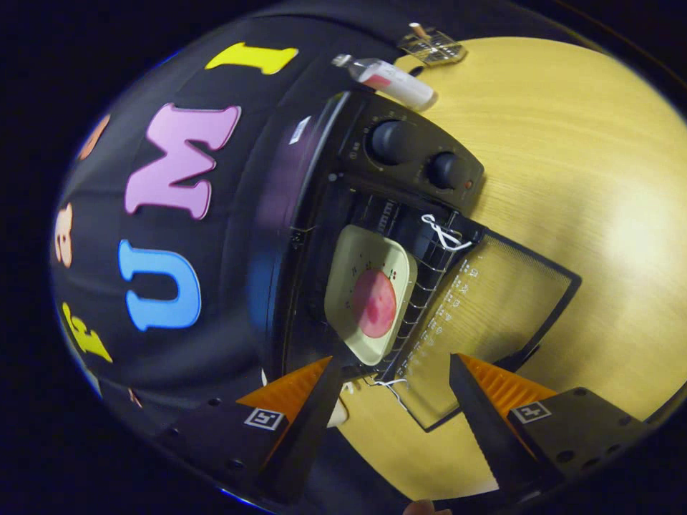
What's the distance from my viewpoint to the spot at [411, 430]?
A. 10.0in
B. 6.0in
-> A
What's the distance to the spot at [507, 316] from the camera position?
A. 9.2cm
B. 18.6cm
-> B
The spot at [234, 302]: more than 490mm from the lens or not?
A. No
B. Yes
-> B
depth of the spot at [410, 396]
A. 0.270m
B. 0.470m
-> A
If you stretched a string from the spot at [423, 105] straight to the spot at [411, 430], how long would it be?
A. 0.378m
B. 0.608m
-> B
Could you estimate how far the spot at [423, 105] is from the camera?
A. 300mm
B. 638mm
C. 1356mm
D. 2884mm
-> A
